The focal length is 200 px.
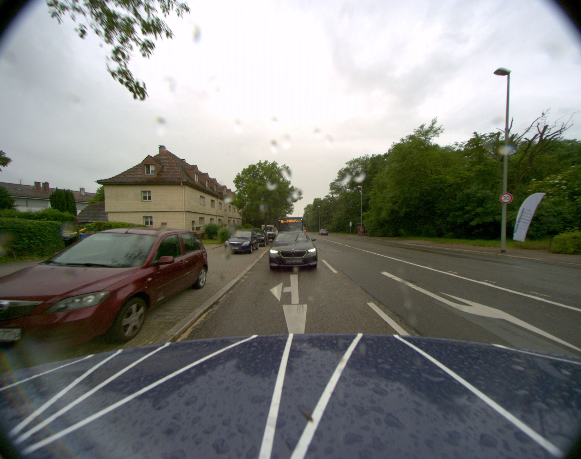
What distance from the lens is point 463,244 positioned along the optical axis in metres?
17.3

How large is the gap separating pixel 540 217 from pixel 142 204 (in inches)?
1321

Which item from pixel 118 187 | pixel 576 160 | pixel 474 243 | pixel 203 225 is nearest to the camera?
pixel 474 243

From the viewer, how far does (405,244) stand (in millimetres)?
20962

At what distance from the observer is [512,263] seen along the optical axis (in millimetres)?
9572

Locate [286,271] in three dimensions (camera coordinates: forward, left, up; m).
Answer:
(7.96, 0.18, -1.54)

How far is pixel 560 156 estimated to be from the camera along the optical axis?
28.8 metres

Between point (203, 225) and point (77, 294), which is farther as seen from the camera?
point (203, 225)

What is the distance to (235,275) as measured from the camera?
7.54 meters

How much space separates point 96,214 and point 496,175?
4388 centimetres

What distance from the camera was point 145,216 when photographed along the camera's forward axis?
21.4 meters

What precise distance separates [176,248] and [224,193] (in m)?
32.4

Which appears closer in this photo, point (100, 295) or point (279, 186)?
point (100, 295)

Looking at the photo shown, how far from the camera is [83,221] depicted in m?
23.2

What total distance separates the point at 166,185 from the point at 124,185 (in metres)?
4.09

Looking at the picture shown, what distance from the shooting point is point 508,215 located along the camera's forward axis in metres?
16.4

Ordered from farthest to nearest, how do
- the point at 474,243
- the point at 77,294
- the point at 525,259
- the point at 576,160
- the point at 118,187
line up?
1. the point at 576,160
2. the point at 118,187
3. the point at 474,243
4. the point at 525,259
5. the point at 77,294

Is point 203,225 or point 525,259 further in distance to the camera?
point 203,225

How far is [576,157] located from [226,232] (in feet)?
188

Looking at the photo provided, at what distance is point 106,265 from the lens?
398 centimetres

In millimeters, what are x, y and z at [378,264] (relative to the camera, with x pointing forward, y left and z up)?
(9069, -3855, -1433)

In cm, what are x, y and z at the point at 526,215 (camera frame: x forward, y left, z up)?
(1359, -1566, 110)

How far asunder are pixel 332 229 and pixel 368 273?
62578 mm
